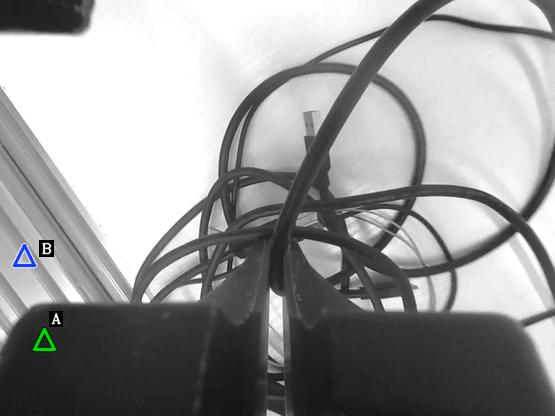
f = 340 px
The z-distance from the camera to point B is 227 millimetres.
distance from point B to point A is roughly 249 millimetres
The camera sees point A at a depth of 32 millimetres.
